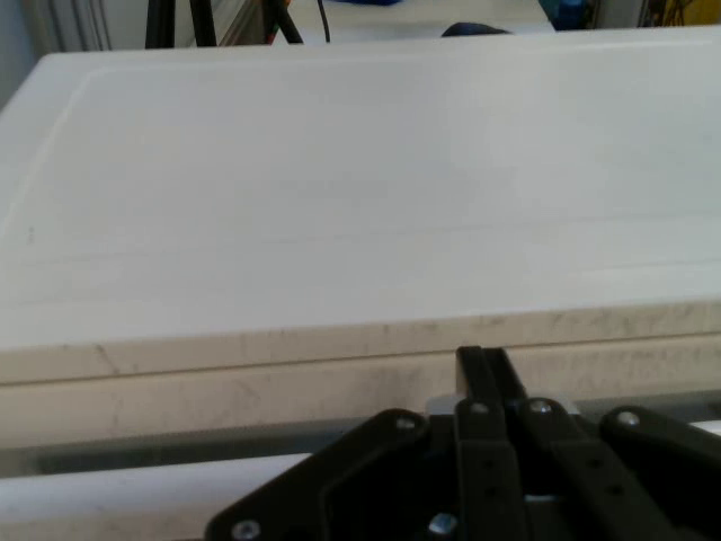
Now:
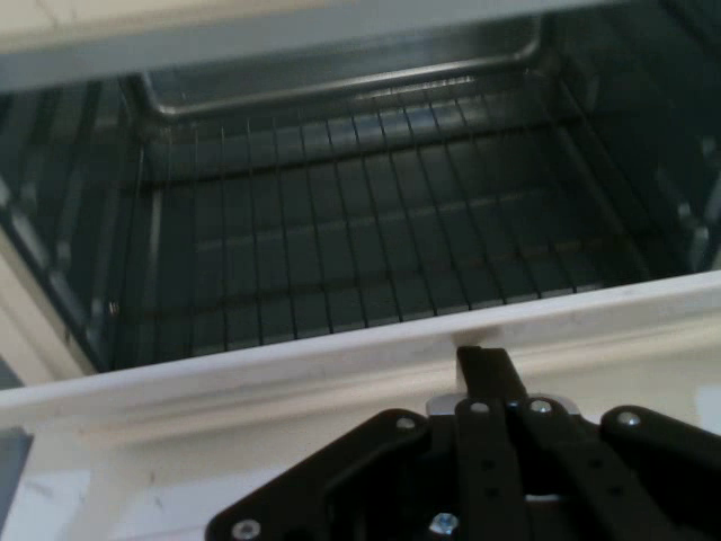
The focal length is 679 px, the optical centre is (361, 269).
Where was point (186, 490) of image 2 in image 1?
out of view
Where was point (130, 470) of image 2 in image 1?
out of view
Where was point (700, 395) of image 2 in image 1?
out of view
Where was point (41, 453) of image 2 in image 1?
out of view
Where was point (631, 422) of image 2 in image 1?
on the gripper
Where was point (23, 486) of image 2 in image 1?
out of view
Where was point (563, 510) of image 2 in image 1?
on the gripper
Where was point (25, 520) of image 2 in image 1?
out of view
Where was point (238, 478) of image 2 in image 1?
out of view
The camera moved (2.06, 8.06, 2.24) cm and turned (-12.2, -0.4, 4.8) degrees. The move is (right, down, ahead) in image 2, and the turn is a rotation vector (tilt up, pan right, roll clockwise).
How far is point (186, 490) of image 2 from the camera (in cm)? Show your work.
In image 1: out of view, so can't triangulate
Depth ~ 42.3 cm
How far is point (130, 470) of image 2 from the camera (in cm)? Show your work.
In image 1: out of view, so can't triangulate
Depth ~ 43.6 cm
